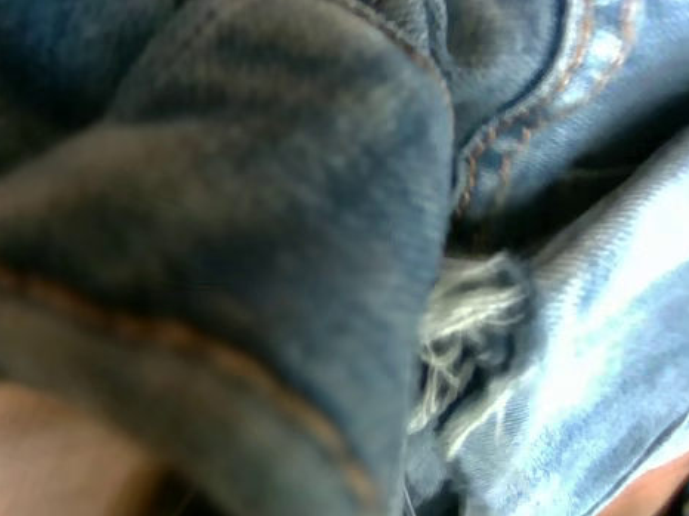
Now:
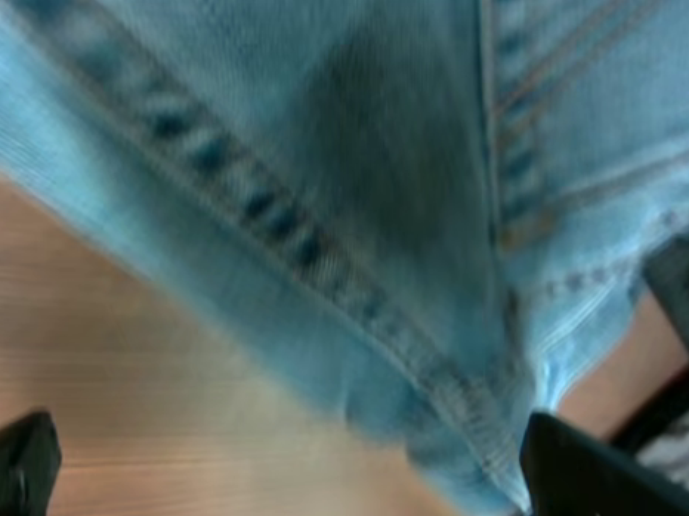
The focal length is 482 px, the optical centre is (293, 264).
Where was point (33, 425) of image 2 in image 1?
on the gripper
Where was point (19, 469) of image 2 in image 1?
on the gripper
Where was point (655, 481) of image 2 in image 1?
on the gripper
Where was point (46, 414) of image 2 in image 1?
on the gripper
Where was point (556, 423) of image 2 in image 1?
on the gripper
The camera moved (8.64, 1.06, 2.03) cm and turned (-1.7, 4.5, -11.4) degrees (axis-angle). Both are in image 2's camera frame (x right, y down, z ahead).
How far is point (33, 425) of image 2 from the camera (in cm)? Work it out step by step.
Same point in image 1: it moves with the camera, so can't triangulate
Depth by eye ~ 8.6 cm
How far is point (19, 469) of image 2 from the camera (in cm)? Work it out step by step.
Same point in image 1: it moves with the camera, so can't triangulate
Depth by eye ~ 8.2 cm
